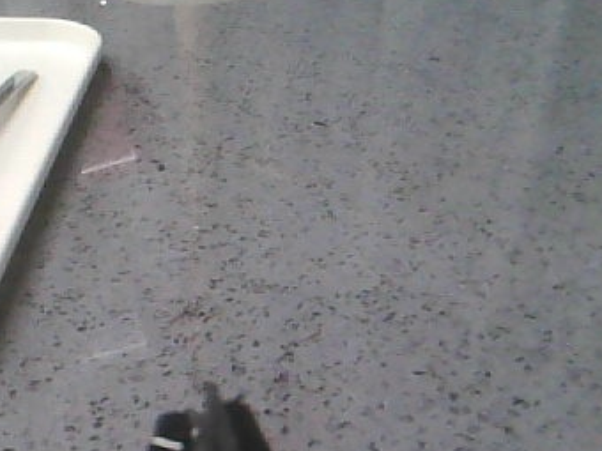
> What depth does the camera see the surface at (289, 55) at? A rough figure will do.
I'd estimate 42 cm.
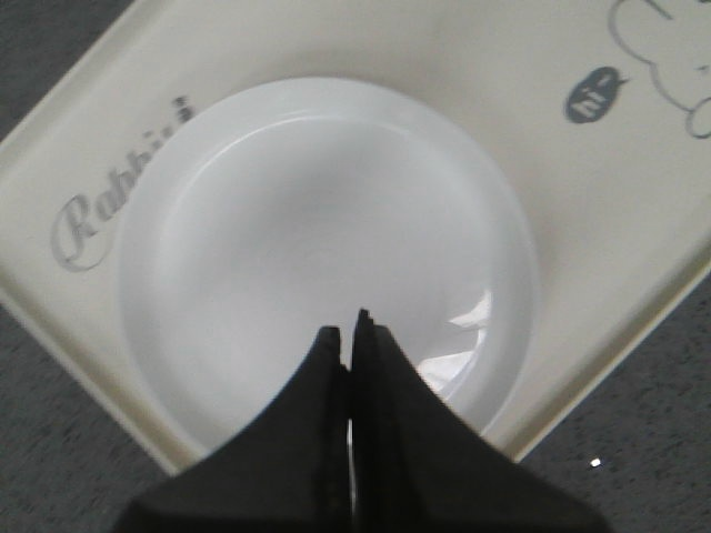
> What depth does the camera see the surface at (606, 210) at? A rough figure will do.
I'd estimate 25 cm.
